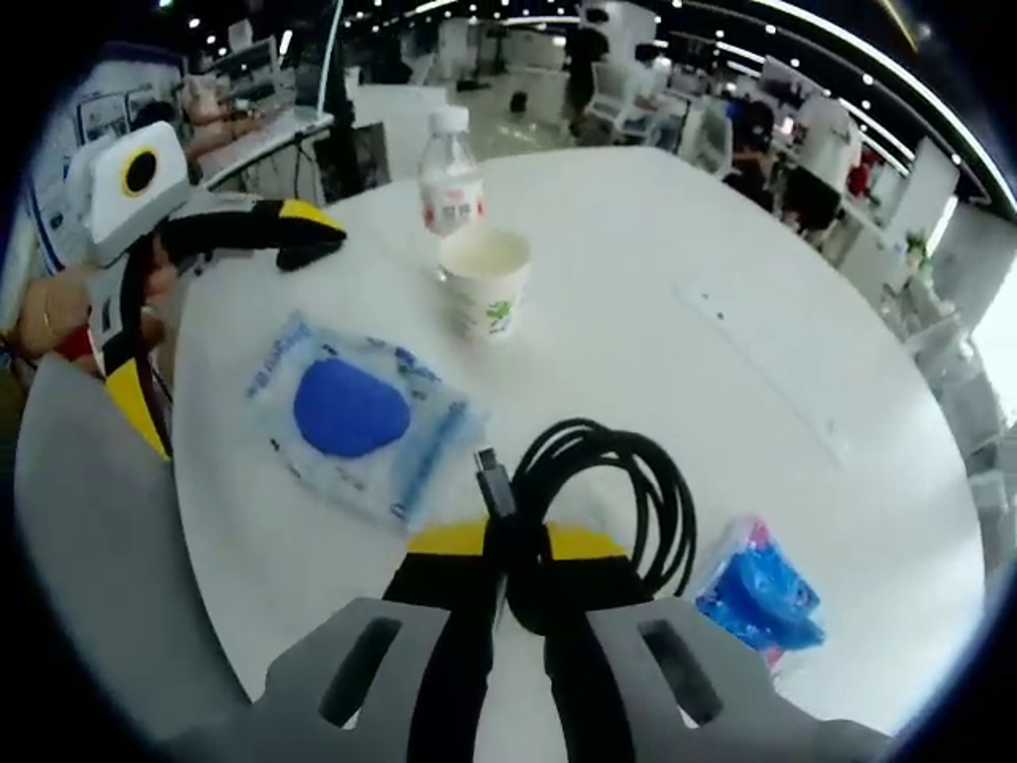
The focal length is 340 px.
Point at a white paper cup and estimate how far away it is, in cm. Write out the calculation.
Pixel: (485, 261)
Edges: (445, 281), (526, 281)
Span in pixels = 526 - 445 = 81 px
Real span ≈ 5.9 cm
Depth = focal length * real span / span in pixels = 340 * 5.9 / 81 = 24.8 cm
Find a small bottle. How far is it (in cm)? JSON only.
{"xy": [450, 174], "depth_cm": 24.0}
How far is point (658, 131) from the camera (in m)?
2.17
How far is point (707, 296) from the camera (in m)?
0.36
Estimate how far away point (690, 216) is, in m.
0.49
